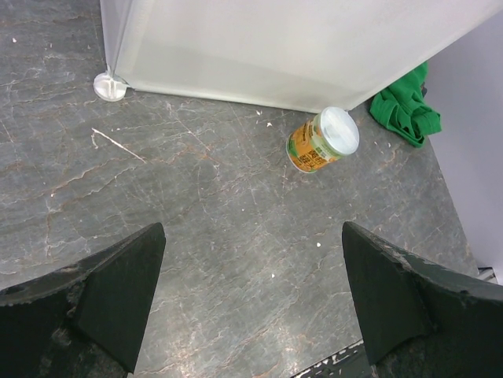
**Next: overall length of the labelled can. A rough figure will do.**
about 0.11 metres

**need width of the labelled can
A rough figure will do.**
about 0.07 metres

